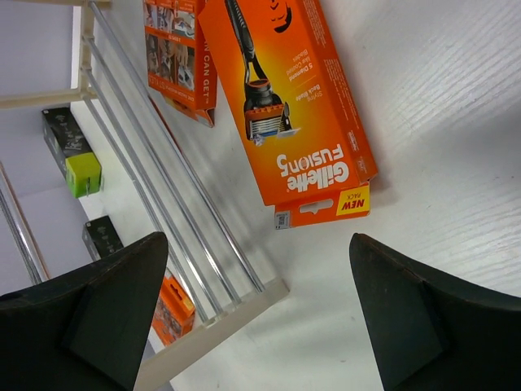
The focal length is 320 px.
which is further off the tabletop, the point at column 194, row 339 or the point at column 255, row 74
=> the point at column 194, row 339
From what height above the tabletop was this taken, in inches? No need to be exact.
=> approximately 8 in
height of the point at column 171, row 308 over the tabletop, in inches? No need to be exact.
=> approximately 1 in
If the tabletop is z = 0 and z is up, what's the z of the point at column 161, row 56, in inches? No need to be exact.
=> approximately 1 in
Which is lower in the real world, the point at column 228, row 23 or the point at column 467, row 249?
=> the point at column 467, row 249
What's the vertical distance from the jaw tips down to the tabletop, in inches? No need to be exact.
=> approximately 5 in
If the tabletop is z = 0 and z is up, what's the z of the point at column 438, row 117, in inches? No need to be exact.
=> approximately 0 in
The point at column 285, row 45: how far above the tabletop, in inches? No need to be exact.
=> approximately 1 in
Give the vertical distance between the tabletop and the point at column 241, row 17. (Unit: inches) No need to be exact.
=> approximately 1 in
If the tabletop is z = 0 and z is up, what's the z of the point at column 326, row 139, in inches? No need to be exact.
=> approximately 1 in
